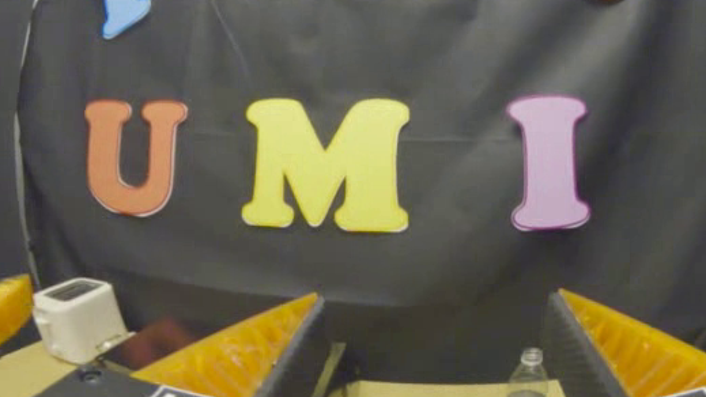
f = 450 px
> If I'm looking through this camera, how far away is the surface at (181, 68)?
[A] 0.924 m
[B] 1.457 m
[A]
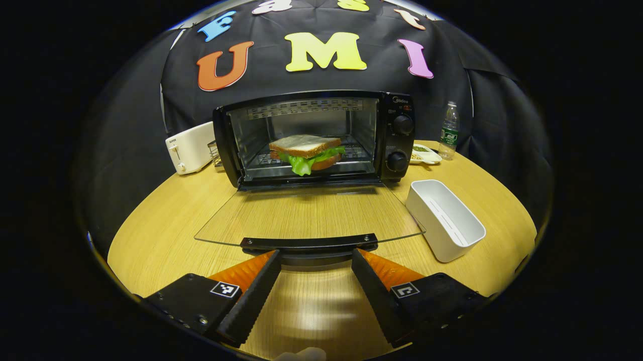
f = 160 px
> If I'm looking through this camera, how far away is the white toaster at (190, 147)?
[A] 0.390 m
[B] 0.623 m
[A]
